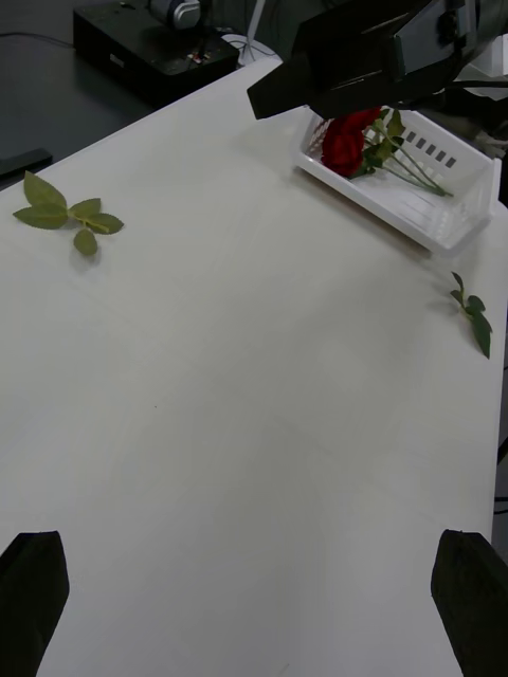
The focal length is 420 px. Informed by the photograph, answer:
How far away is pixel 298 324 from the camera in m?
0.560

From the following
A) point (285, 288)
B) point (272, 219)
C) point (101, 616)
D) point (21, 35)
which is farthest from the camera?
point (21, 35)

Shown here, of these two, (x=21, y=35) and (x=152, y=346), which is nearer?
(x=152, y=346)

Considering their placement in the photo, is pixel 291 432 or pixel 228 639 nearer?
pixel 228 639

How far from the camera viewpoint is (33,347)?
41.9 cm

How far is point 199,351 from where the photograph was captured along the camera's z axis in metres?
0.484

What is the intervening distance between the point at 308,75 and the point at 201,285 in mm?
291

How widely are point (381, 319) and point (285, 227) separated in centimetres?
21.0

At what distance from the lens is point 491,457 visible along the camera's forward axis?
55.0 centimetres

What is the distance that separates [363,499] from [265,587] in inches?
5.70

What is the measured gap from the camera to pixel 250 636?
1.138 ft

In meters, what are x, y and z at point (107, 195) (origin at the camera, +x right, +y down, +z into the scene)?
(-0.199, -0.199, 0.571)

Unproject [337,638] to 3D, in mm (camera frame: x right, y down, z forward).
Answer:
(77, 270, 369)

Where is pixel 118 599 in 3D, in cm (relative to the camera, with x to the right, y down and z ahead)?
(-10.7, 21.0, 33.0)

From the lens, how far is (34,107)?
1.765 m

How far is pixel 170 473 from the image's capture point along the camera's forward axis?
0.398 metres

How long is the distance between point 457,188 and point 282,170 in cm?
41.2

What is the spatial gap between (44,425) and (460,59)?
42.6 centimetres

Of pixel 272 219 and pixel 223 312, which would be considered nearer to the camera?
pixel 223 312

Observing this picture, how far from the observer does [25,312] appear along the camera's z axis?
1.432 feet

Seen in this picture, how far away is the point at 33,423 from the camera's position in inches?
14.98

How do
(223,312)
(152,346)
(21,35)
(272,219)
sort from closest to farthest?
(152,346) → (223,312) → (272,219) → (21,35)

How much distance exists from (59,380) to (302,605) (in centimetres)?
31.3
